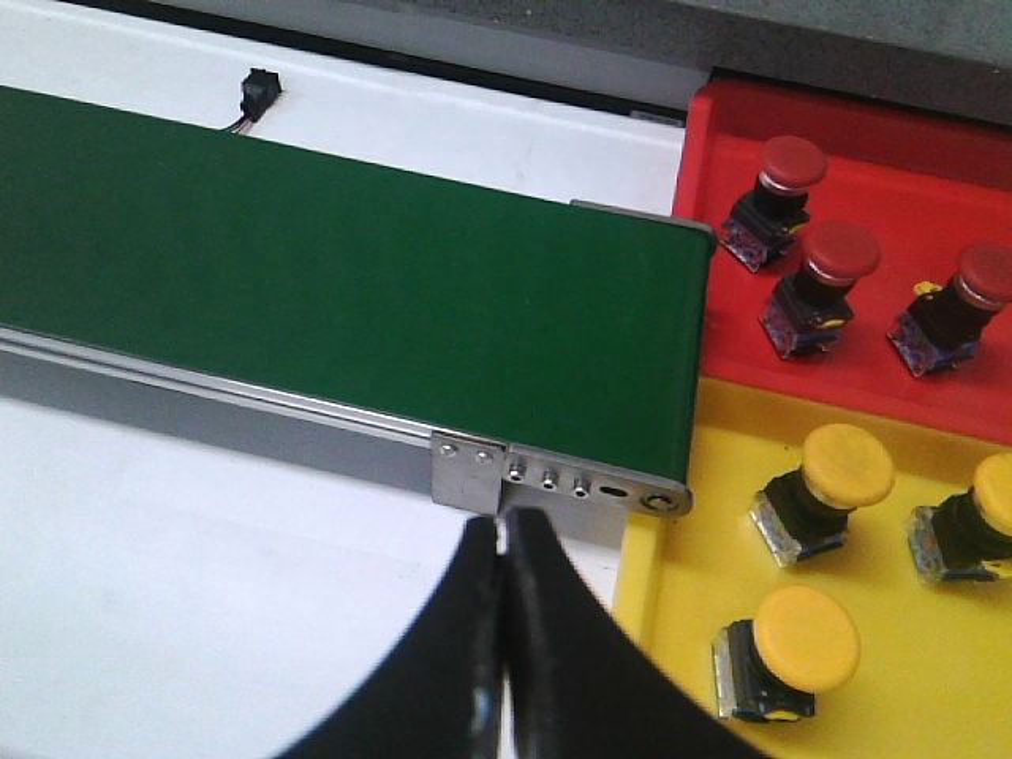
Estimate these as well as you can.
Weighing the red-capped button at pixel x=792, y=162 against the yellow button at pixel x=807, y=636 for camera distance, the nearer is the yellow button.
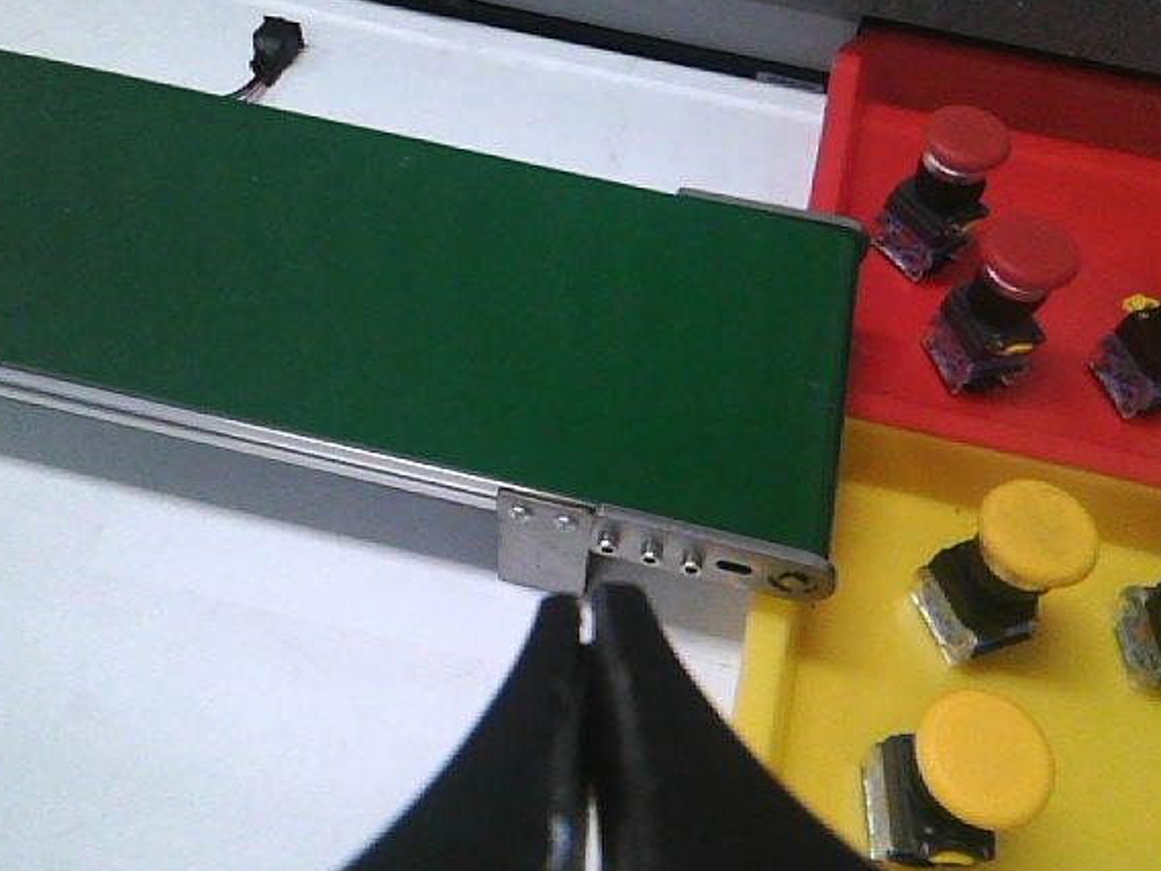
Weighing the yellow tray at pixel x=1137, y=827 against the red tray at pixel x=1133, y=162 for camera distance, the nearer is the yellow tray.
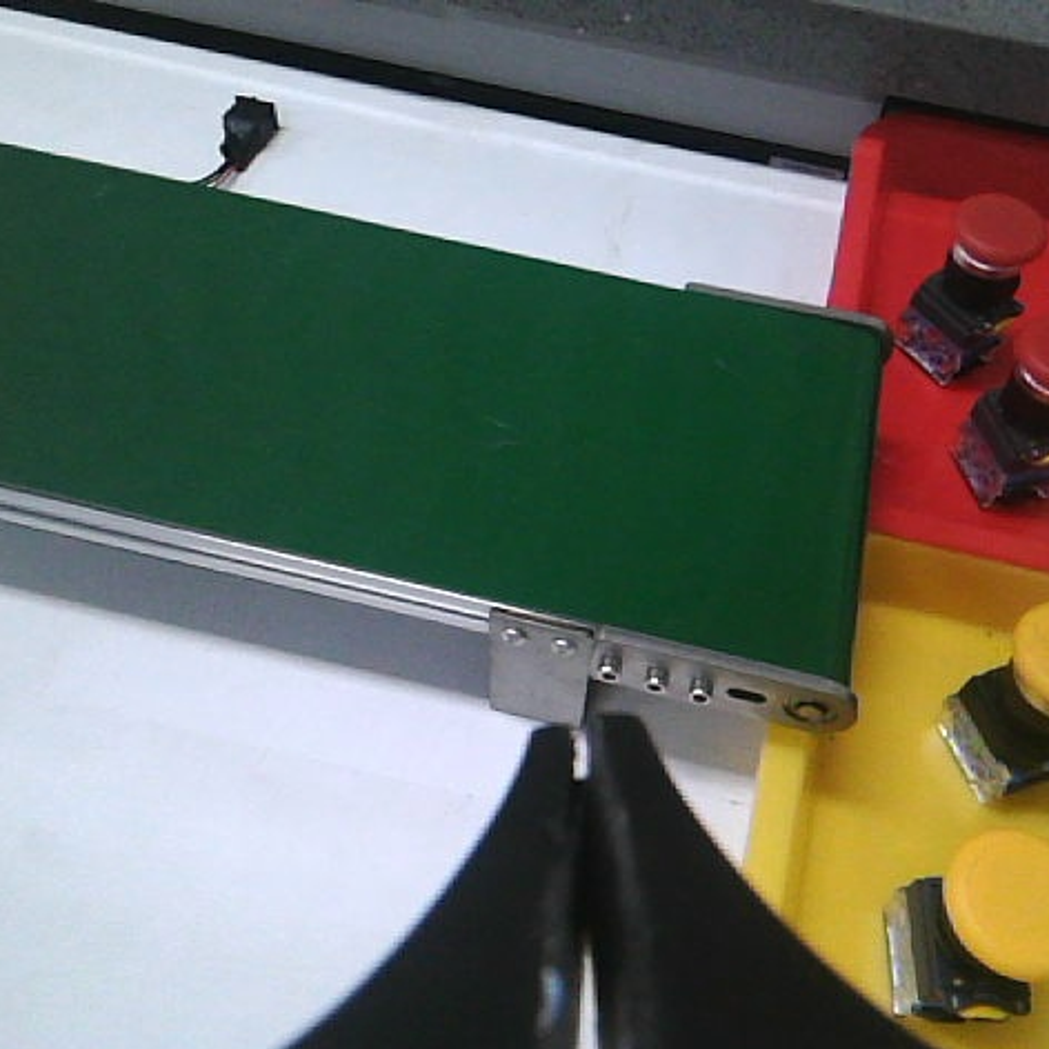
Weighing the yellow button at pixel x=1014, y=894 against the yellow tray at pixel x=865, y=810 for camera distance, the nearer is the yellow button.
